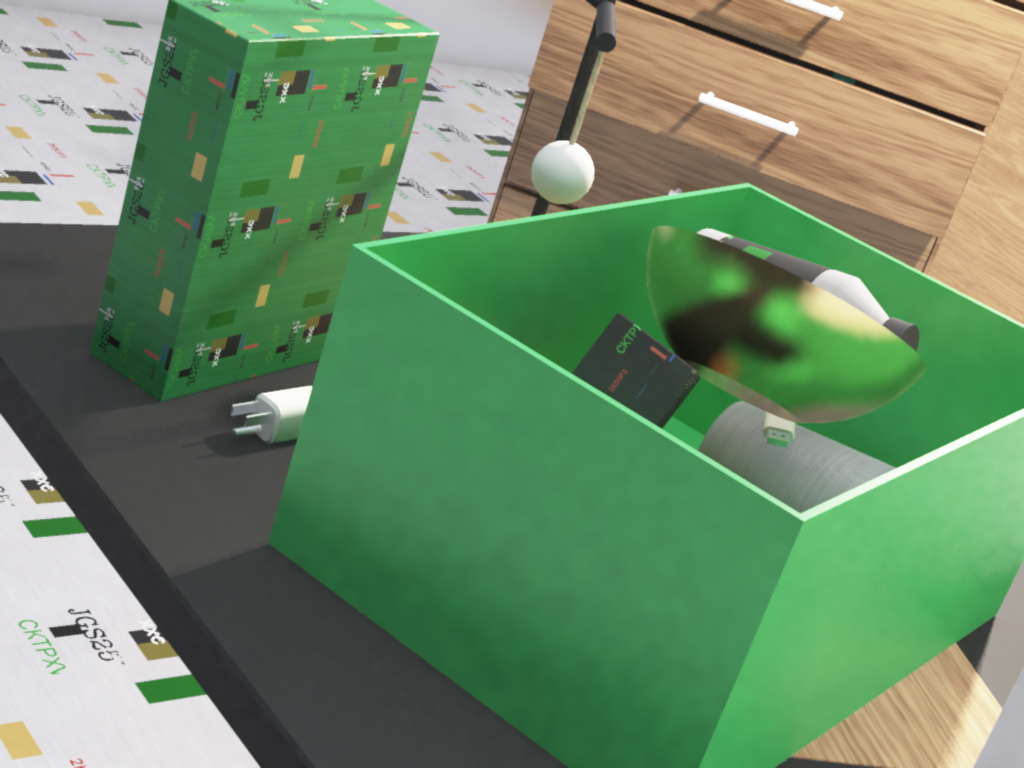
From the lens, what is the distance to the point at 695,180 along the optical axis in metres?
2.482

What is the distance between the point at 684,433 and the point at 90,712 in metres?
0.817

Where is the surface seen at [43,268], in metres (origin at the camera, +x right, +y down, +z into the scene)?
(-0.296, -0.073, 1.131)

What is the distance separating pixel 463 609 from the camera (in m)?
0.846

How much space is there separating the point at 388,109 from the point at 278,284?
12.2 cm

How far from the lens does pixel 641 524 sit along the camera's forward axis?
30.58 inches

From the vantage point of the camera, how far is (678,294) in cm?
95.1

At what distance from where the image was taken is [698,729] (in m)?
0.776

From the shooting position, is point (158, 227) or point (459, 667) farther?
point (158, 227)

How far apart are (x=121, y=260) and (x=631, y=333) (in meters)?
0.337

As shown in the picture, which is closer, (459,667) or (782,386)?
(459,667)

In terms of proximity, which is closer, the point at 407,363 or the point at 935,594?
the point at 407,363

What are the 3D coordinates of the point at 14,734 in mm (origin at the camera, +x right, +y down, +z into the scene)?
(-467, 329, 1683)

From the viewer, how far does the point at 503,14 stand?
4.267m

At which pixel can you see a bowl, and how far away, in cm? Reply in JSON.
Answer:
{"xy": [772, 332], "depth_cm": 92.1}

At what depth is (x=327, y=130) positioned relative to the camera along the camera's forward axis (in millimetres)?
1022

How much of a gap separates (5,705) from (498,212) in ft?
3.661

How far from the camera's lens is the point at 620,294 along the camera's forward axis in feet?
3.536

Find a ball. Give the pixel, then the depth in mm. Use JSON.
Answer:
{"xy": [562, 172], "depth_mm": 1119}
